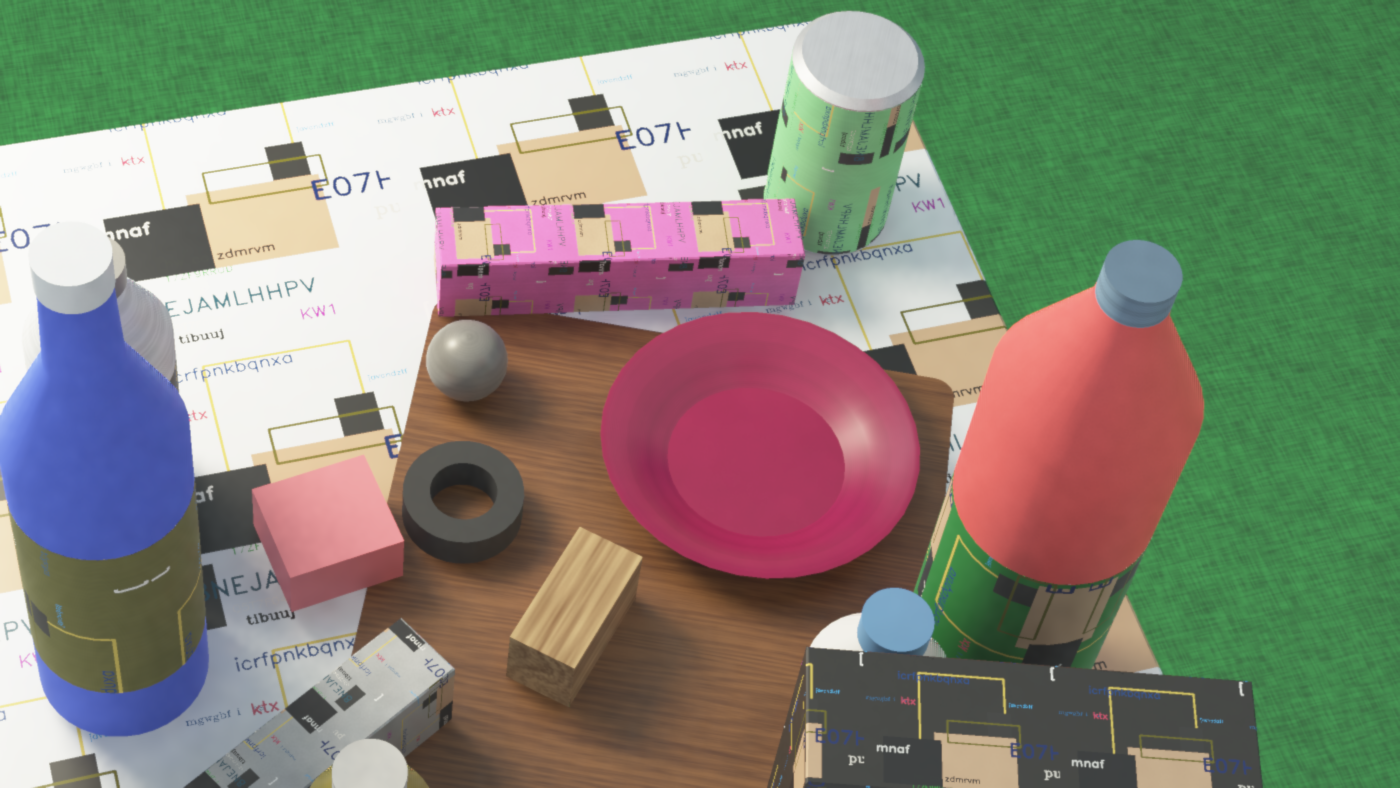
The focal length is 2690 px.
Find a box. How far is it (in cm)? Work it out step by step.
Pixel: (617, 256)
Endpoints: (434, 262), (803, 250)
Span in pixels = √((803 − 434)² + (262 − 250)²) = 369 px
Real span ≈ 18.5 cm
Depth = focal length × real span ÷ span in pixels = 2690 × 18.5 ÷ 369 = 134.9 cm
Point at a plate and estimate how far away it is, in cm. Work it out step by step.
Pixel: (760, 445)
Endpoints: (601, 426), (919, 463)
Span in pixels = √((919 − 601)² + (463 − 426)²) = 320 px
Real span ≈ 15.6 cm
Depth = focal length × real span ÷ span in pixels = 2690 × 15.6 ÷ 320 = 131.1 cm
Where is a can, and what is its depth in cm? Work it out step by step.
Pixel: (845, 127)
Endpoints: (810, 252), (870, 13)
Span in pixels = √((870 − 810)² + (252 − 13)²) = 246 px
Real span ≈ 13.2 cm
Depth = focal length × real span ÷ span in pixels = 2690 × 13.2 ÷ 246 = 144.3 cm
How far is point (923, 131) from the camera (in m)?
2.59
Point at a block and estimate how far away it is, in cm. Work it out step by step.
Pixel: (328, 532)
Endpoints: (266, 552), (389, 511)
Span in pixels = √((389 − 266)² + (552 − 511)²) = 130 px
Real span ≈ 5.9 cm
Depth = focal length × real span ÷ span in pixels = 2690 × 5.9 ÷ 130 = 122.1 cm
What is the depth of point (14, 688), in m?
1.21
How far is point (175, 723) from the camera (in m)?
1.21
